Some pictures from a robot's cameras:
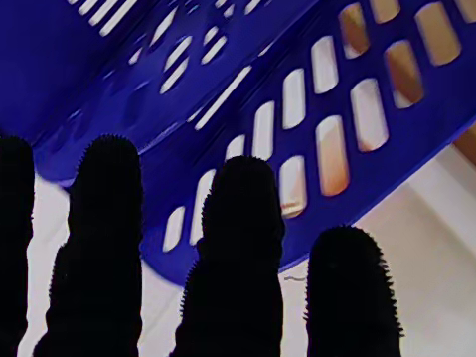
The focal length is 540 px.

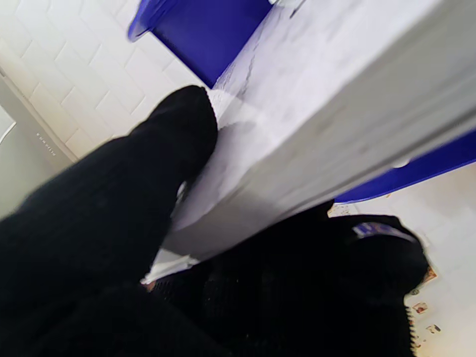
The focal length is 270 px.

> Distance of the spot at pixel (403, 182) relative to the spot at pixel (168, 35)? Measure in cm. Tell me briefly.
Best guess: 19.3 cm.
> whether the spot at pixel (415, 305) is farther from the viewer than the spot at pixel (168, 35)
Yes.
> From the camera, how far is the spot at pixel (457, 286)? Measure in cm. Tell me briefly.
It's about 51.4 cm away.
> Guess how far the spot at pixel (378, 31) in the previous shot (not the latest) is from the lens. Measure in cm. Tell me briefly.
I'd say 27.6 cm.
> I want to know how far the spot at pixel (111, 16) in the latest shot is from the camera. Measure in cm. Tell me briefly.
About 47.8 cm from the camera.
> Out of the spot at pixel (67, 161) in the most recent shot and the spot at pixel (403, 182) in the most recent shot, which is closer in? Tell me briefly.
That's the spot at pixel (403, 182) in the most recent shot.
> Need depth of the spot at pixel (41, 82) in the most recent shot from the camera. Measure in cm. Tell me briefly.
Approximately 55.6 cm.
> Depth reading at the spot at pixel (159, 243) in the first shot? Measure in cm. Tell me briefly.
Depth: 27.1 cm.
